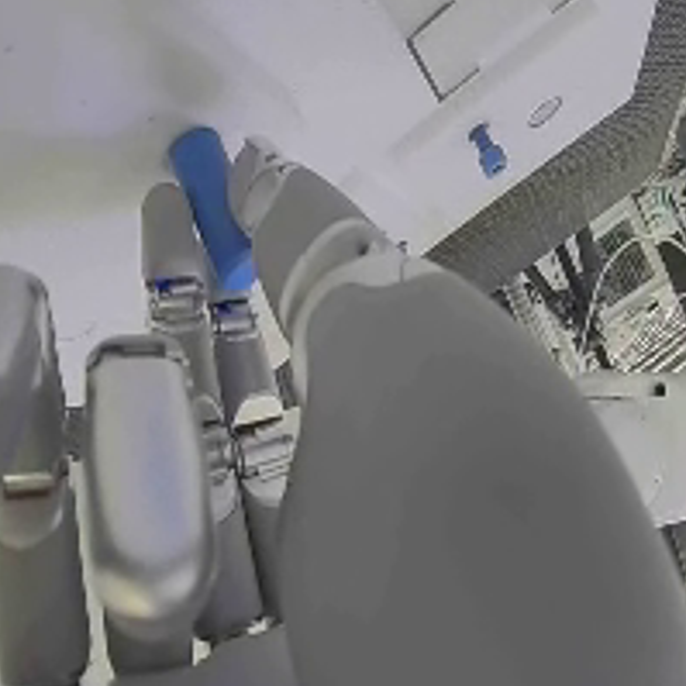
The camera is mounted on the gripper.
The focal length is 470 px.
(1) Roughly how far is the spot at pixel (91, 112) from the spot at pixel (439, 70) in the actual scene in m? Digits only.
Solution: 0.109
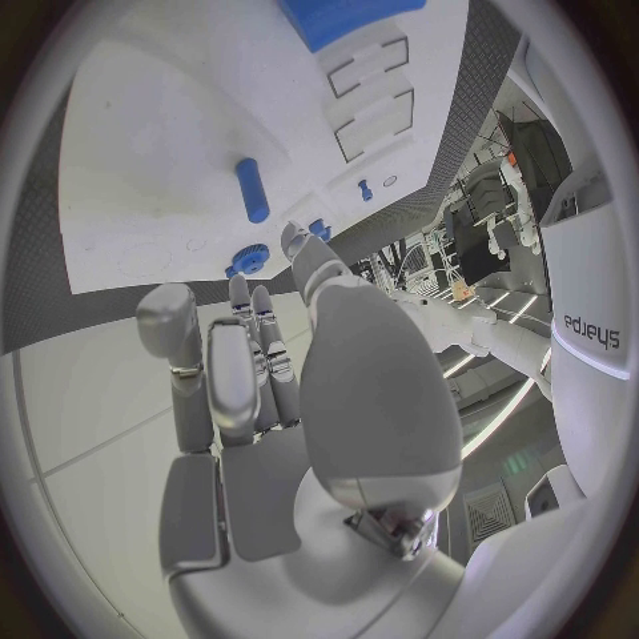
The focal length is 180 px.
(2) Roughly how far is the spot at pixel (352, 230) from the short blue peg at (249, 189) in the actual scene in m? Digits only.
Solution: 0.303
